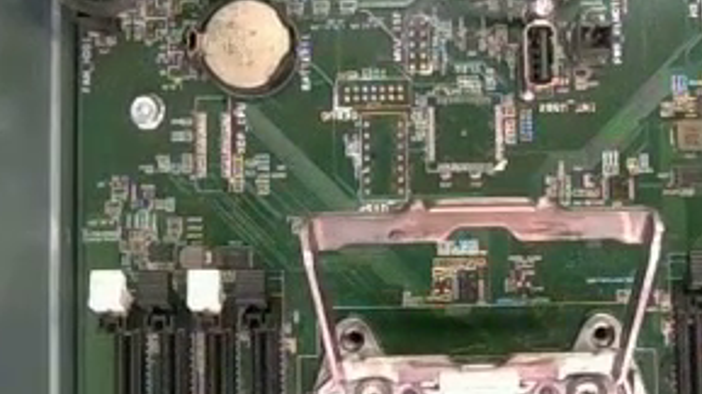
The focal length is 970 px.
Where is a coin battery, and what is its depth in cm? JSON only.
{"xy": [248, 42], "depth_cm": 21.4}
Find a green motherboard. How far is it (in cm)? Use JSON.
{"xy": [474, 110], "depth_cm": 21.9}
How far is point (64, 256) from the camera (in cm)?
21.4
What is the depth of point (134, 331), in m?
0.209
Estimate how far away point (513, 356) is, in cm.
21.4
